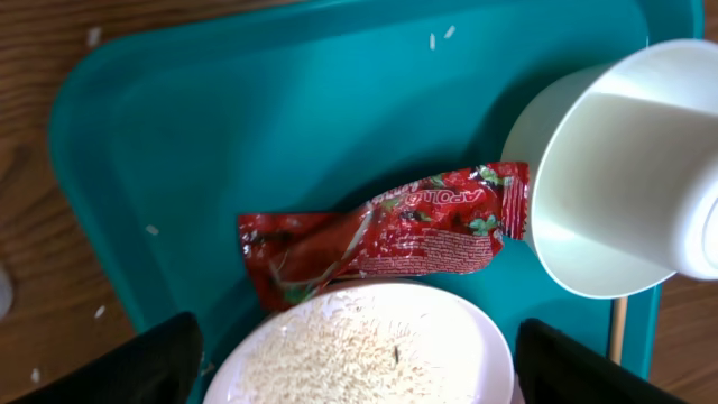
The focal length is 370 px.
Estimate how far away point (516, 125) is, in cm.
18.2
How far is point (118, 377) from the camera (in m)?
0.06
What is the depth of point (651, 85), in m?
0.15
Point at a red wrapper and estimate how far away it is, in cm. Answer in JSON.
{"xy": [430, 229], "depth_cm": 17.3}
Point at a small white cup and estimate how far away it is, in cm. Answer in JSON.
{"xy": [614, 135], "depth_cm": 14.5}
